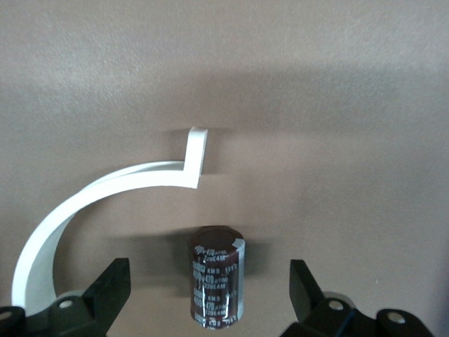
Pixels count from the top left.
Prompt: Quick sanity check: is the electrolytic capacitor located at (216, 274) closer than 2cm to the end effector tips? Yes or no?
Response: no

